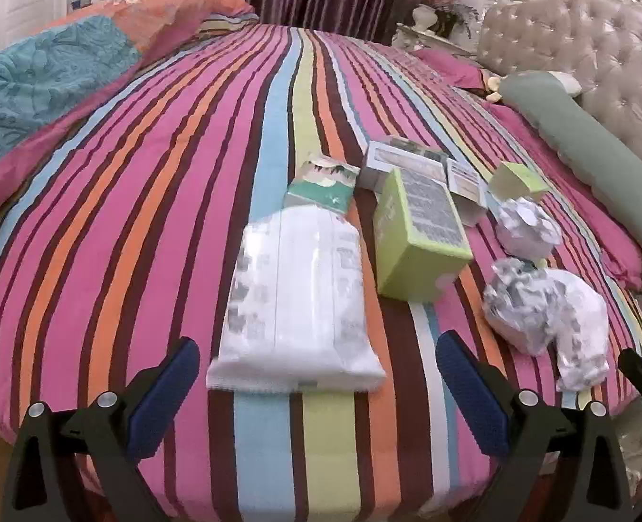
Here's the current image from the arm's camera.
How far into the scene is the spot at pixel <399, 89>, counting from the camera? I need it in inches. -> Approximately 22.0 in.
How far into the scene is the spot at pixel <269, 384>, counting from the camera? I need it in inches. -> Approximately 5.5 in.
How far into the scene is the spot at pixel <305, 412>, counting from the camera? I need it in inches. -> Approximately 5.8 in.
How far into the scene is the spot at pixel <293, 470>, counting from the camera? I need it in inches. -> Approximately 5.1 in.
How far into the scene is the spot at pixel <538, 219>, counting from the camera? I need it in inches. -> Approximately 8.6 in.
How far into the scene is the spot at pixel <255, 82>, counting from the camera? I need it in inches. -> Approximately 16.3 in.
